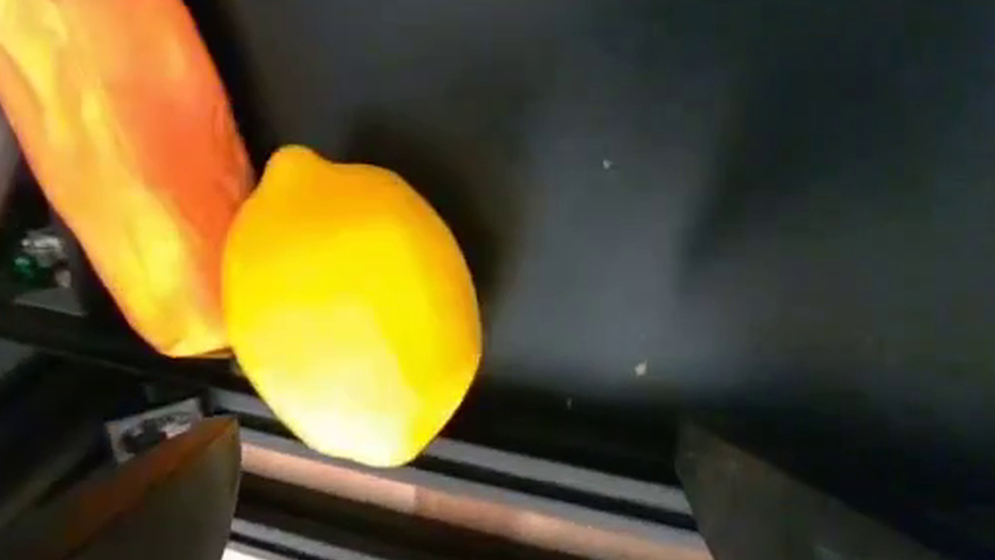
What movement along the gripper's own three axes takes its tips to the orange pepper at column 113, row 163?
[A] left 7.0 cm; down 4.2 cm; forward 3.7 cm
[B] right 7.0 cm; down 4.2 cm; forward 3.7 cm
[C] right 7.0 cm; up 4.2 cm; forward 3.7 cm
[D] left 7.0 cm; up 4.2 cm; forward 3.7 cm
D
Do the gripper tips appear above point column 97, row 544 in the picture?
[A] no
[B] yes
B
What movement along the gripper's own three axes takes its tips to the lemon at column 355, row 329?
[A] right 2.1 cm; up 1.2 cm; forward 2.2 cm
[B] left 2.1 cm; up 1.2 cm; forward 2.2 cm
B
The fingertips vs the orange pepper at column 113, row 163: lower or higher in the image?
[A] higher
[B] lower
B
